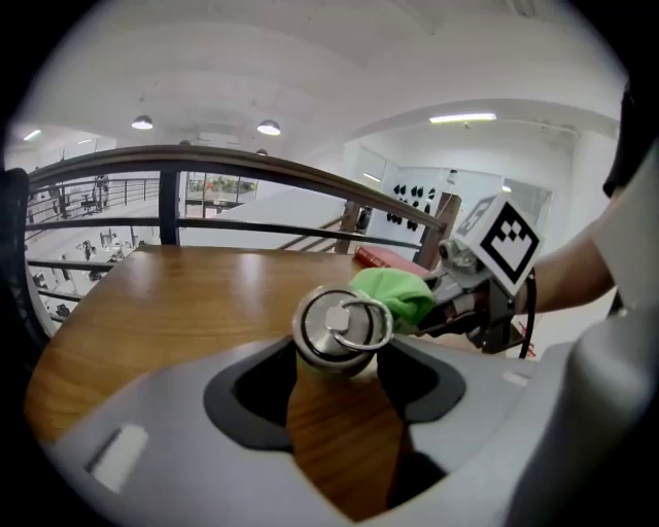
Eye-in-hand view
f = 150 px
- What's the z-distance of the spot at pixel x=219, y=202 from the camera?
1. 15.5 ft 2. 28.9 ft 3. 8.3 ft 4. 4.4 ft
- 1
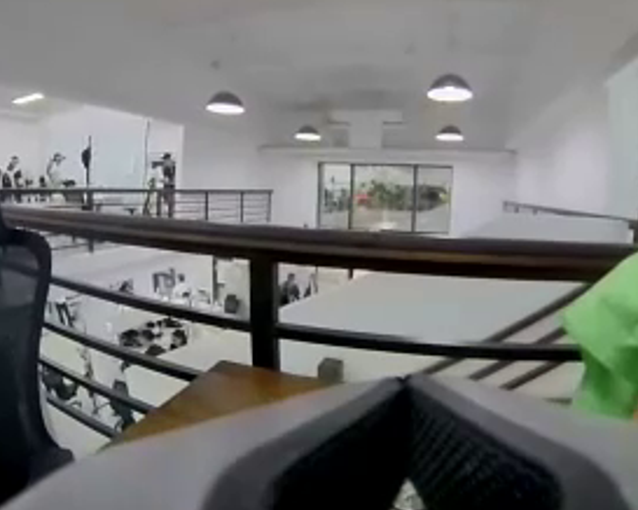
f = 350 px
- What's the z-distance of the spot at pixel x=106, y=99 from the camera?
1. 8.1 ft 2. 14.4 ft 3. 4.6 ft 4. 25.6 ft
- 2
